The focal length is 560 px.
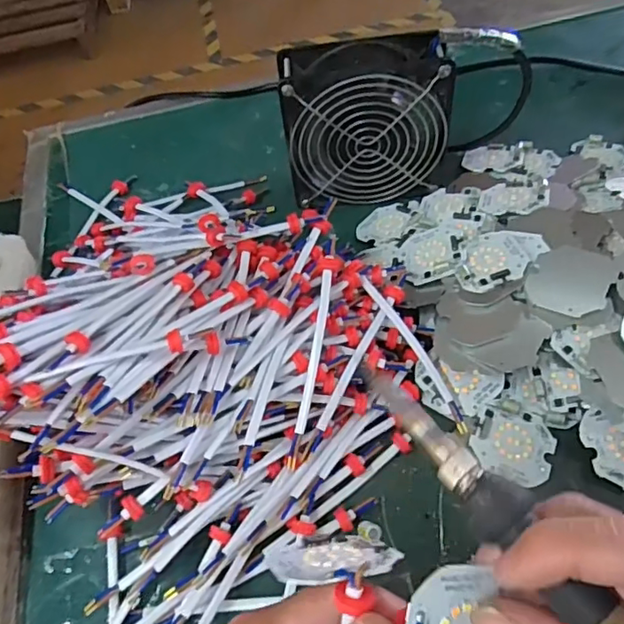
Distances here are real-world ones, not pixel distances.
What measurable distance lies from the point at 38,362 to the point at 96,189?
0.267 m

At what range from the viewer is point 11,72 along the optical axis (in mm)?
1993

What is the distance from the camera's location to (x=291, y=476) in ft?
1.033

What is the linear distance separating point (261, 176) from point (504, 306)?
9.62 inches

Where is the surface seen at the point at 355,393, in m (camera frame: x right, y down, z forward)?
(0.027, 0.049, 0.342)

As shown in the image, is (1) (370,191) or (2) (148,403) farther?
(1) (370,191)

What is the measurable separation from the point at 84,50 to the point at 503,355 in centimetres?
210.9

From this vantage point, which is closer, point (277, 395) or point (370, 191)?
point (277, 395)

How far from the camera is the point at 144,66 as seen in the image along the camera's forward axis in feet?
6.497

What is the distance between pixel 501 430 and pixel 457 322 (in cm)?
7.1

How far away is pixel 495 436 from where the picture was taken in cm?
33.2

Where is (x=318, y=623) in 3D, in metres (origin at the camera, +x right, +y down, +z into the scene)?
(0.002, 0.113, 0.203)

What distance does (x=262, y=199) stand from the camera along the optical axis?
47.6 centimetres

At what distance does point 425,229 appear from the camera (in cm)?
40.8

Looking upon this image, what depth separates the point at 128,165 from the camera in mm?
524

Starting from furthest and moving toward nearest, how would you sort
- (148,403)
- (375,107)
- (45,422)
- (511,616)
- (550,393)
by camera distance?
(375,107), (550,393), (148,403), (45,422), (511,616)

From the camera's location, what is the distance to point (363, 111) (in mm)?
393

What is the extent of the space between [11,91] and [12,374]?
207.9cm

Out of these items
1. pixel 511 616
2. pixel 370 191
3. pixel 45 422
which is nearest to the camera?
pixel 511 616

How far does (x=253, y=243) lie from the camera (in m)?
0.361

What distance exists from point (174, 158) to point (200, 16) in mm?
2029

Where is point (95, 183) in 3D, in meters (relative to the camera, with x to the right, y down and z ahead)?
(-0.197, -0.117, 0.509)

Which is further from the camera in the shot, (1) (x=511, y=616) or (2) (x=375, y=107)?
(2) (x=375, y=107)
